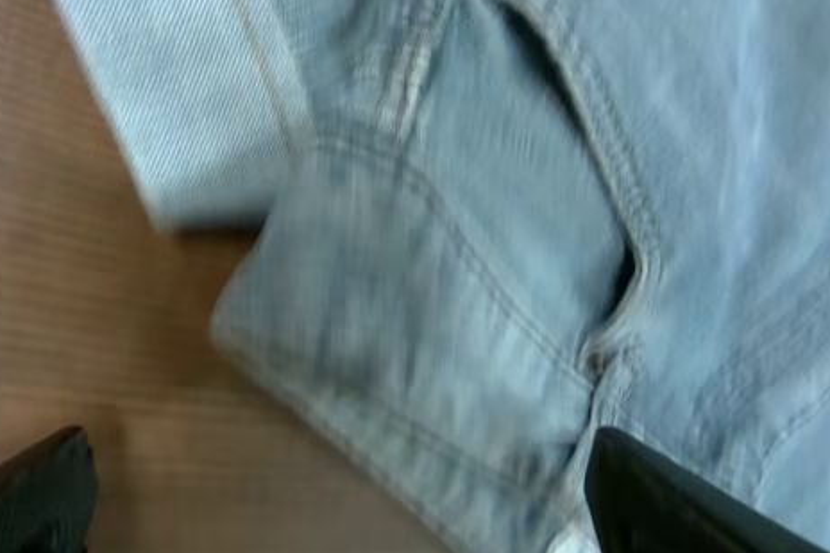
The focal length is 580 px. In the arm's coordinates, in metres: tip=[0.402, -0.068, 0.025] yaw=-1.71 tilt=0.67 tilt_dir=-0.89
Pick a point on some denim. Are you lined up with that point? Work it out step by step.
Denim: pixel (562, 144)
Going straight down, the gripper lands at: (259, 404)
Gap right in the image: about 0.086 m
Gap up in the image: about 0.066 m
Image right, in the arm's axes = (cos(yaw), sin(yaw)) = (cos(-1.71), sin(-1.71)) = (-0.139, -0.990)
Image up, in the arm's axes = (-sin(yaw), cos(yaw)) = (0.990, -0.139)
Move = gap right * image right + gap up * image up = 0.086 * (-0.139, -0.990) + 0.066 * (0.990, -0.139) = (0.053, -0.094) m
Goal = tip + move = (0.402, -0.068) + (0.053, -0.094) = (0.455, -0.162) m
Distance to move = sqrt(0.053^2 + (-0.094)^2) = 0.108 m
Lined up (within 0.02 m)? 0.108 >= 0.02, so no
